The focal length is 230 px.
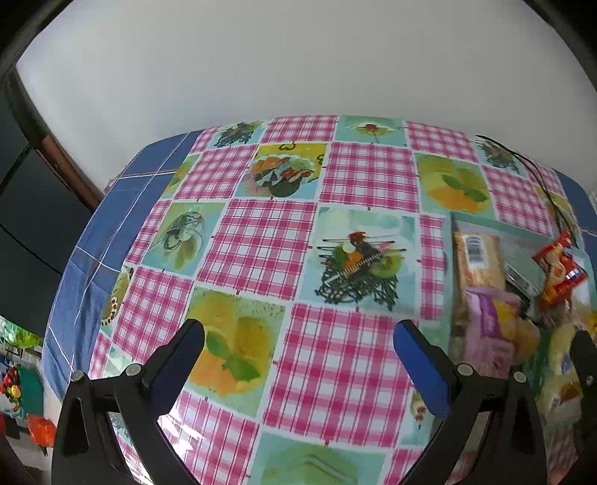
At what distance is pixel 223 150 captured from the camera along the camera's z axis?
1.244ft

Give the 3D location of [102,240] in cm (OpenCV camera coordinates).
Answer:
(-41.1, -3.4, 35.2)

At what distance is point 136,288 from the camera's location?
0.272 metres

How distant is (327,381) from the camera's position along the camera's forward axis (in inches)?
7.11

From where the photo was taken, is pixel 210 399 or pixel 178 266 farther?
pixel 178 266

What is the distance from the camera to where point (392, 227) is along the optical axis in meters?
0.242

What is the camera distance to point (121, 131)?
1.751 feet

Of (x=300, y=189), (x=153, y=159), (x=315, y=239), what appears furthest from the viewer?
(x=153, y=159)

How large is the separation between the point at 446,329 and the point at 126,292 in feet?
1.315

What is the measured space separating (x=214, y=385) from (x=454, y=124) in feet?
1.770

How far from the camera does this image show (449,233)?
7.56 inches

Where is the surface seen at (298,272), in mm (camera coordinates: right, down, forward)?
(1, 17, 238)

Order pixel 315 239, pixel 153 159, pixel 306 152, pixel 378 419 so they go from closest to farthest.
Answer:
pixel 378 419
pixel 315 239
pixel 306 152
pixel 153 159

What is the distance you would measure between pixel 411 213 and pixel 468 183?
11.8 centimetres

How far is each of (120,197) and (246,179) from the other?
36.1 cm

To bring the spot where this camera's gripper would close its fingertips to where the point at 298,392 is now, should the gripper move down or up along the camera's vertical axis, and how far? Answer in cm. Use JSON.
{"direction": "down", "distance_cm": 8.7}

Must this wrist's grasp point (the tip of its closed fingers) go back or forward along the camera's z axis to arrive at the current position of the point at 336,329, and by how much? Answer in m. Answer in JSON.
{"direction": "forward", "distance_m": 0.072}

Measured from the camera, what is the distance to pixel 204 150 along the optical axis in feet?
1.304

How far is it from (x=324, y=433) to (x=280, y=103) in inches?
19.92

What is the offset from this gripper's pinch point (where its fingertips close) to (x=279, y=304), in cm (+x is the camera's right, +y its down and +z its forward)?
(-1.8, 1.4, 9.4)

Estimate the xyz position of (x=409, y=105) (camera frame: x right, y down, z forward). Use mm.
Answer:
(198, -268, 307)

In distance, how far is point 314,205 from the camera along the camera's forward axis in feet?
0.900

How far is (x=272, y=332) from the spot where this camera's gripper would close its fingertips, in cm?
9.3

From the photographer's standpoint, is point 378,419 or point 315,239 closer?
point 378,419

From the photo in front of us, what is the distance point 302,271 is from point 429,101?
0.370 metres

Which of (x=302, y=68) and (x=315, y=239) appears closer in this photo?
(x=315, y=239)

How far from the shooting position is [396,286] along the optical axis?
21.0cm
